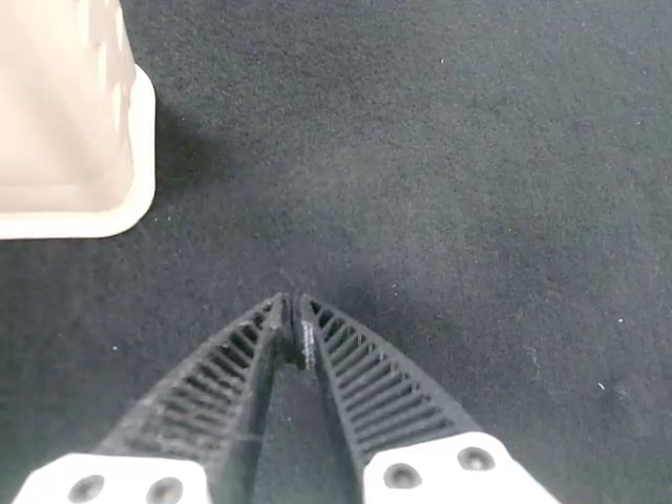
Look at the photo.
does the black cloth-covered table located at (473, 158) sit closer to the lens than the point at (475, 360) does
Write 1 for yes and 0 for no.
0
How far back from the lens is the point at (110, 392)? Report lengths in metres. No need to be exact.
0.14 metres.
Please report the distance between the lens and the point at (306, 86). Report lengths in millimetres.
Around 193 millimetres.
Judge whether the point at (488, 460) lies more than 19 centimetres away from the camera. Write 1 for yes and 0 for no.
0
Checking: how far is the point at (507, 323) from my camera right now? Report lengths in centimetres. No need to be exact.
Maybe 18 centimetres.
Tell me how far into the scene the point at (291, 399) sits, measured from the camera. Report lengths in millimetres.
The camera is 153 millimetres from the point at (291, 399).
